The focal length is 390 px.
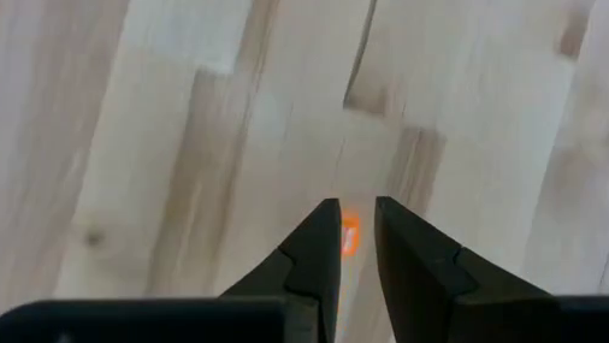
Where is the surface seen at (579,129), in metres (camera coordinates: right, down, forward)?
(0.112, -0.017, 0.152)

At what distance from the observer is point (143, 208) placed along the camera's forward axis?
5.99 inches

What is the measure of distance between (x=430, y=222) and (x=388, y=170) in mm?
27

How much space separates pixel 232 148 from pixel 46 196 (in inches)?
2.82

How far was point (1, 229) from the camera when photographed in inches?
5.99

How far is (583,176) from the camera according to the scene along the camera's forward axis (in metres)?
0.15

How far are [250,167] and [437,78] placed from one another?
8.1cm

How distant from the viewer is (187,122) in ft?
0.49

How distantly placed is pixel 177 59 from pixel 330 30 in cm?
5.9

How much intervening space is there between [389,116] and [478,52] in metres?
0.04

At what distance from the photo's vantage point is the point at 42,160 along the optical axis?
15.0 cm

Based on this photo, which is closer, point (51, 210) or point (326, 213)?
point (326, 213)

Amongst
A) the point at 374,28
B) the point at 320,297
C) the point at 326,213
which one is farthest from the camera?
the point at 374,28

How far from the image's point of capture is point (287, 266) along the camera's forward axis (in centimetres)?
6.8

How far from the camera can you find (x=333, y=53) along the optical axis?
0.486ft

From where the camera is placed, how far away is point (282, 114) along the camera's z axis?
0.492 feet

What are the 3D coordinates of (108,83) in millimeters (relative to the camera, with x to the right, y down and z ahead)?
(-73, -33, 148)

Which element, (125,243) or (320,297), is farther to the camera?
(125,243)

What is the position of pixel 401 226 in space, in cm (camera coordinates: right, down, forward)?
(2.1, 1.2, 8.4)

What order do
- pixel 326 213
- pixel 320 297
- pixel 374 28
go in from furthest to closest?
1. pixel 374 28
2. pixel 326 213
3. pixel 320 297

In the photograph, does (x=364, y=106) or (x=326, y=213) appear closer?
(x=326, y=213)

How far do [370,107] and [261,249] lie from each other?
69 millimetres

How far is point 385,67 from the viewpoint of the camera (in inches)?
5.86
